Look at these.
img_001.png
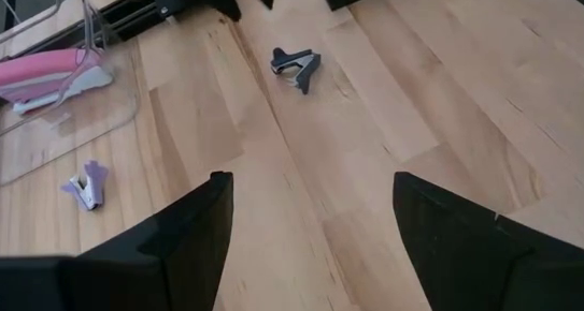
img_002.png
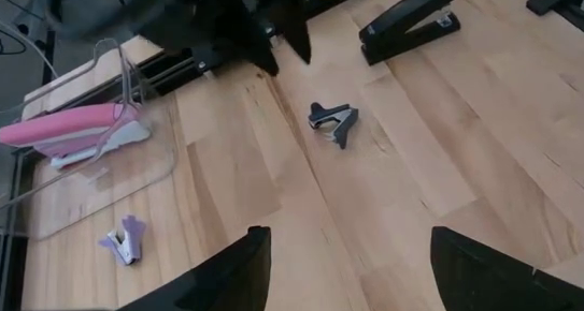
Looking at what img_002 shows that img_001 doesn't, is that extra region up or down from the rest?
up

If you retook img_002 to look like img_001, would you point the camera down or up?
down

